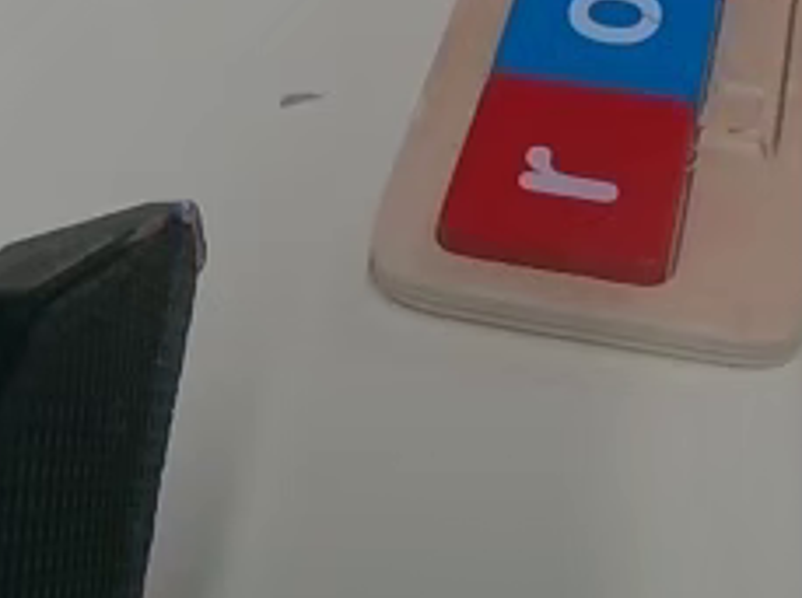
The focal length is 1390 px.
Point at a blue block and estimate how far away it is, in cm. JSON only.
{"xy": [604, 19], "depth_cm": 19.4}
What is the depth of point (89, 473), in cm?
8.0
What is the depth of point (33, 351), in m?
0.073
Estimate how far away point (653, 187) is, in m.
0.174
